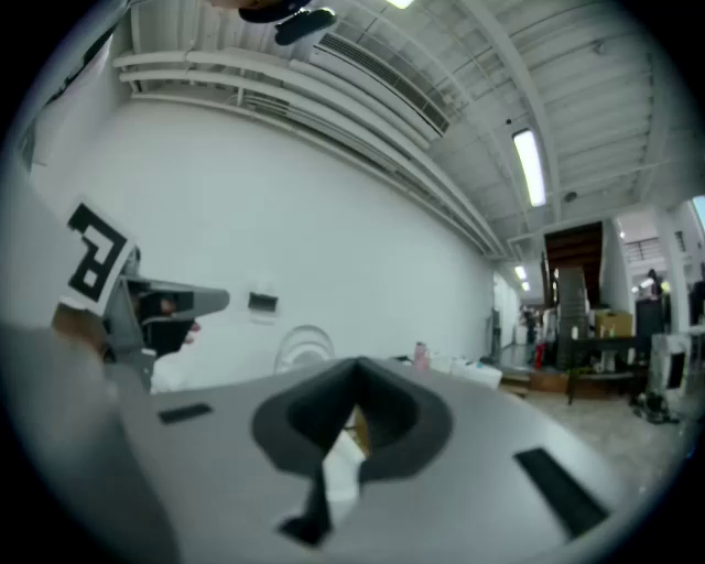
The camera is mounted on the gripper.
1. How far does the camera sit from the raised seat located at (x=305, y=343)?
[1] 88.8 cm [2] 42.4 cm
[1] 88.8 cm
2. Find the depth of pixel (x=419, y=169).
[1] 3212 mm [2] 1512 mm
[2] 1512 mm
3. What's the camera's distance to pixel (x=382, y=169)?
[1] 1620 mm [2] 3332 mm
[1] 1620 mm
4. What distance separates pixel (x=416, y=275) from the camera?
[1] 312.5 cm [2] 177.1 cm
[2] 177.1 cm
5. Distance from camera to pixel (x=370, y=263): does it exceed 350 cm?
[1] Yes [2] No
[2] No
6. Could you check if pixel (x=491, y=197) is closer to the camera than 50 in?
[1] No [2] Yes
[1] No
